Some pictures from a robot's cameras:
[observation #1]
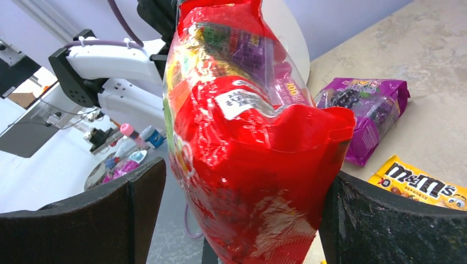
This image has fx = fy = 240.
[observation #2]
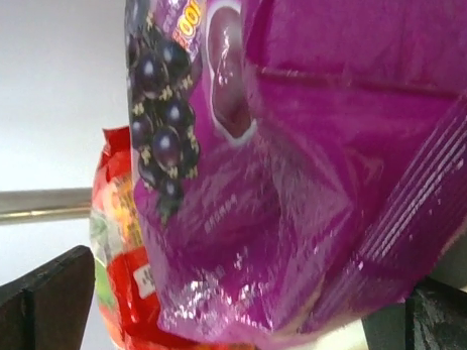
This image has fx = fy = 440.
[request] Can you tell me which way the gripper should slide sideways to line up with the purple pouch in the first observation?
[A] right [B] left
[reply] A
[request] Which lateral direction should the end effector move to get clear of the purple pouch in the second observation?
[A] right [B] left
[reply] B
